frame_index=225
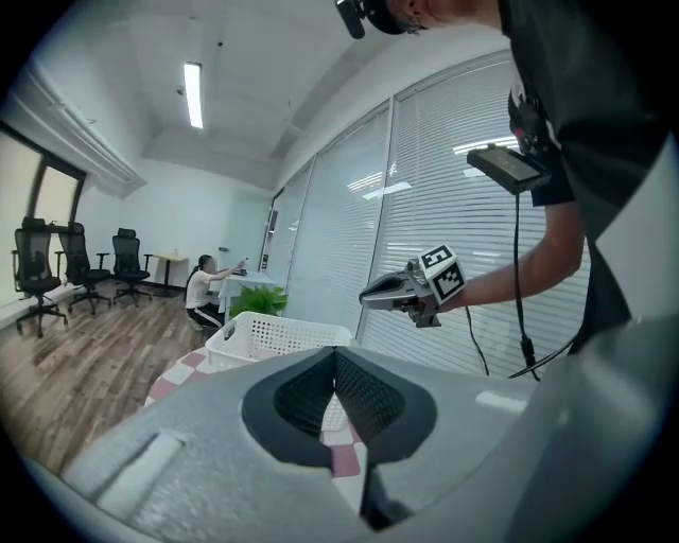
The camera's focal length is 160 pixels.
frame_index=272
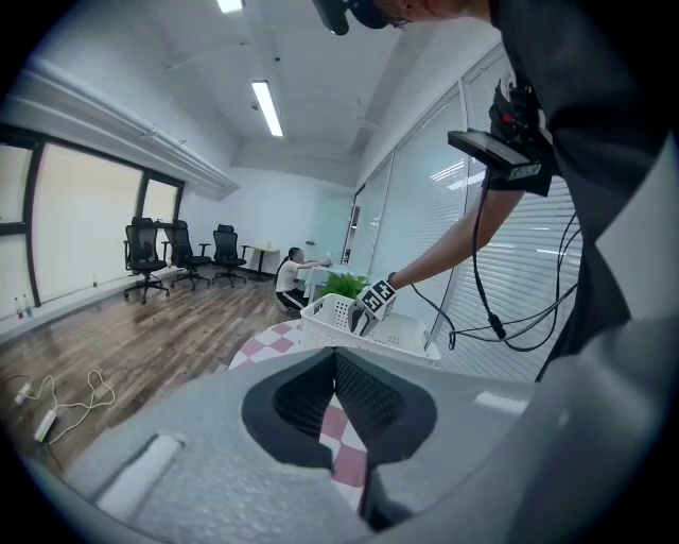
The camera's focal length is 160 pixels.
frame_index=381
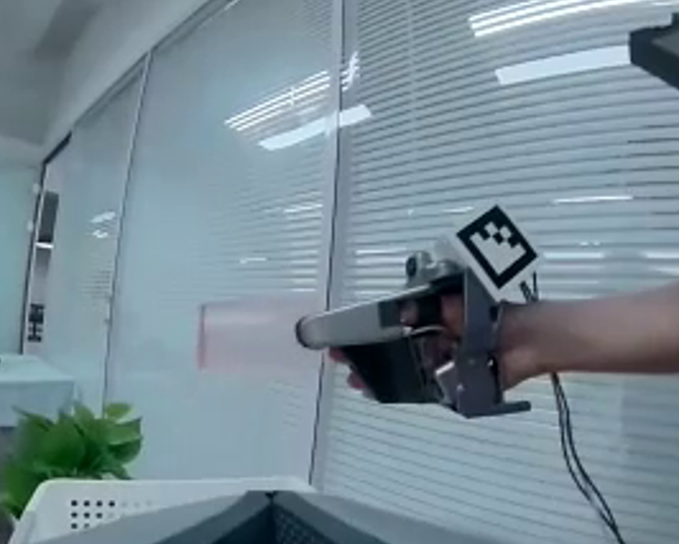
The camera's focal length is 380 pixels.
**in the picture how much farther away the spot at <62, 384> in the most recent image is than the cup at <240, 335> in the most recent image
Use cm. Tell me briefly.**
It's 124cm deeper.

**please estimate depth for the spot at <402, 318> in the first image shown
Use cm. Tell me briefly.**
About 63cm.

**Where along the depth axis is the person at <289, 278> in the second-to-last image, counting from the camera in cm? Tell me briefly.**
About 227cm from the camera.

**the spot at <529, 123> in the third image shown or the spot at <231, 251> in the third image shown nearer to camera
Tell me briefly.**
The spot at <529, 123> in the third image shown, I think.

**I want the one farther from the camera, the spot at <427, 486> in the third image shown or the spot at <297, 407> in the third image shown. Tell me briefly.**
I think the spot at <297, 407> in the third image shown.

